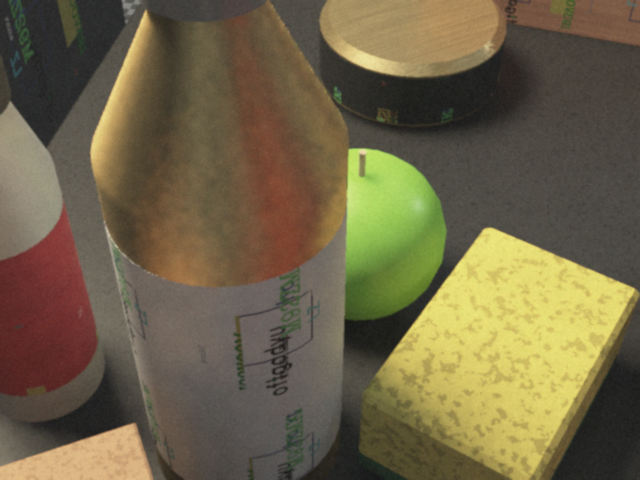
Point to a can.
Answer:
(411, 58)

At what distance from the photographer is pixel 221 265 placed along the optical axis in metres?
0.216

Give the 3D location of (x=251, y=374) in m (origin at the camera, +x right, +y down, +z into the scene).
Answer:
(-0.018, 0.035, 0.246)

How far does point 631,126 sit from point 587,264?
9.3 centimetres

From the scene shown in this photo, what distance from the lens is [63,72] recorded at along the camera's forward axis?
0.912 meters

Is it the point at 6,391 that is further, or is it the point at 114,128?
the point at 6,391

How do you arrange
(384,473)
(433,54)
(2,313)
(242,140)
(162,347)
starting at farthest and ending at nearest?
(433,54) > (384,473) > (2,313) > (162,347) > (242,140)

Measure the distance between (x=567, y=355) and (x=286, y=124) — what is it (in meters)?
0.136

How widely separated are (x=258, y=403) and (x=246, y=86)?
94mm

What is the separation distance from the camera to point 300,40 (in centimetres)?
48.2

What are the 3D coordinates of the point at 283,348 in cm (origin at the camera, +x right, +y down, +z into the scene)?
(-0.9, 2.8, 24.3)

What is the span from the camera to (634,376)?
0.338m

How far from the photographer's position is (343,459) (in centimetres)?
31.5

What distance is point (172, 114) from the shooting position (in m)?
0.201

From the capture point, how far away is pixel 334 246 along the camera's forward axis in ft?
0.773

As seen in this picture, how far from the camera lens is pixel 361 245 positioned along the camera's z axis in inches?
12.45

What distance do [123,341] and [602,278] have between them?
16.9 cm

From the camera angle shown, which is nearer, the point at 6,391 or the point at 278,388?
the point at 278,388
